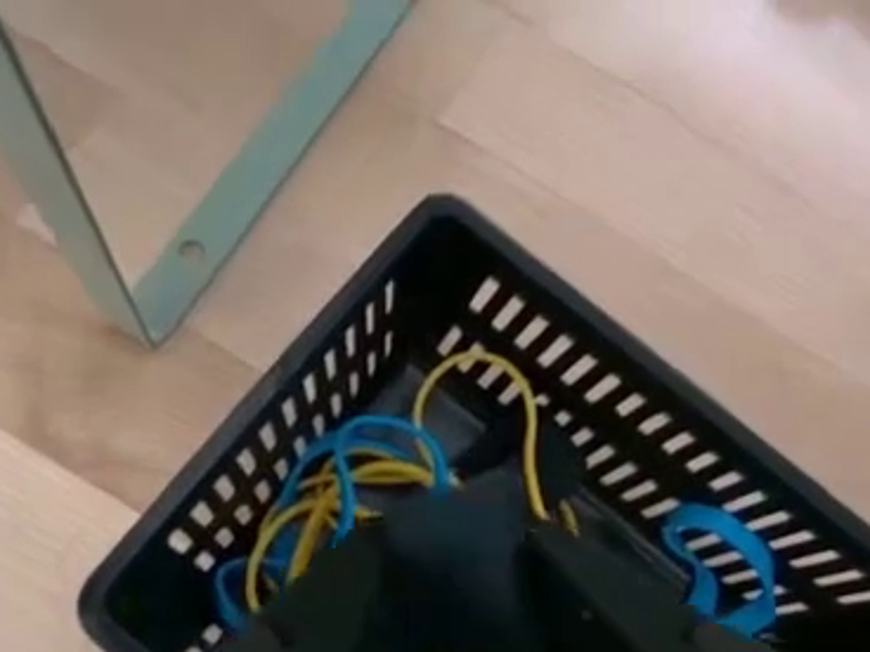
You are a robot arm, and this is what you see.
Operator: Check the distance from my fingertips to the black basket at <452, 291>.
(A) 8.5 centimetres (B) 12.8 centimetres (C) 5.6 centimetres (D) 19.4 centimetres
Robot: (A) 8.5 centimetres
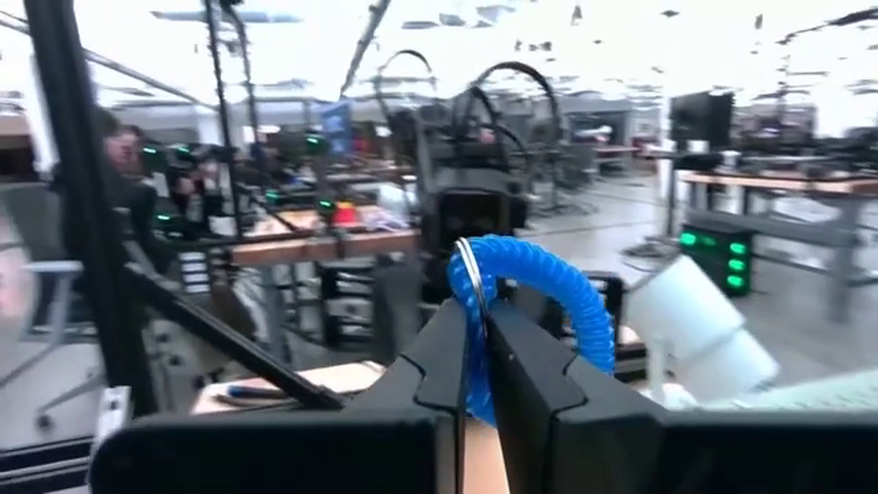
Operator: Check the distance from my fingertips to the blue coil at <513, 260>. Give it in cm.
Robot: 1.7 centimetres
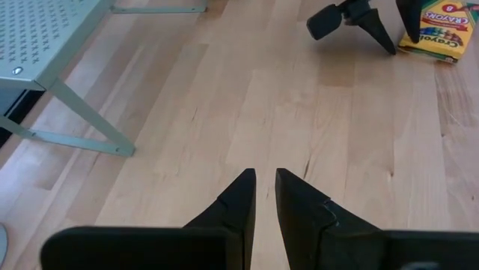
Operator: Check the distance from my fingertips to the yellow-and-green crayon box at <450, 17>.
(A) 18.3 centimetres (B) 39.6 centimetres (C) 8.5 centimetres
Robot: (B) 39.6 centimetres
